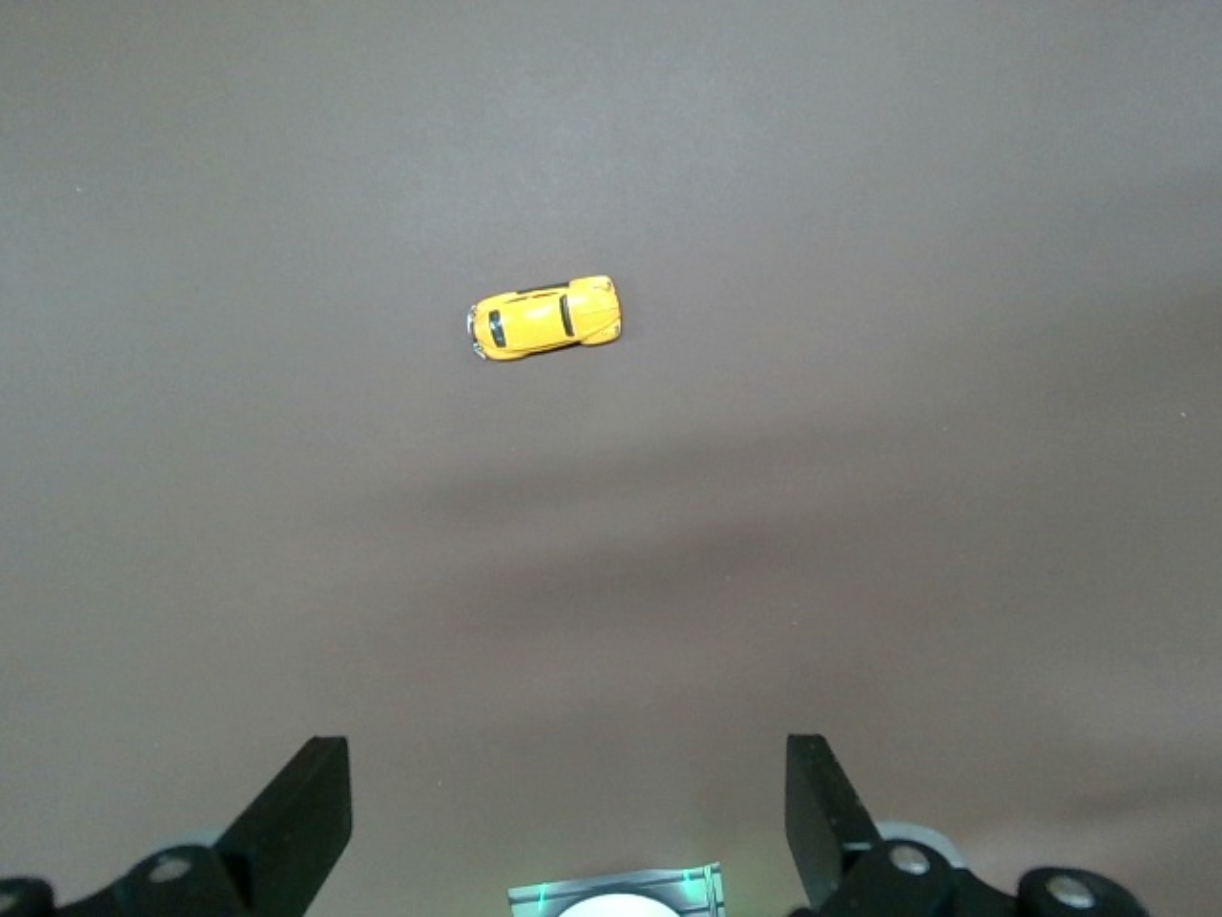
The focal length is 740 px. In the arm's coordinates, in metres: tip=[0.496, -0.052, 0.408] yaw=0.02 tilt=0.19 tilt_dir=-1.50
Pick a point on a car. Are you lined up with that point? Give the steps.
Car: at (510, 325)
Going straight down, the gripper lands at: (596, 401)
Error right in the picture ≈ -0.059 m
Error up in the picture ≈ 0.061 m
Picture right, in the arm's axes = (cos(yaw), sin(yaw)) = (cos(0.02), sin(0.02)) = (1.000, 0.020)
Picture up, in the arm's axes = (-sin(yaw), cos(yaw)) = (-0.020, 1.000)
Move = error right × picture right + error up × picture up = -0.059 × (1.000, 0.020) + 0.061 × (-0.020, 1.000) = (-0.060, 0.060) m
Target = tip + move = (0.496, -0.052) + (-0.060, 0.060) = (0.436, 0.008) m
Distance to move = √((-0.060)² + 0.060²) = 0.085 m
Lined up (within 0.02 m)? 0.085 ≥ 0.02, so no
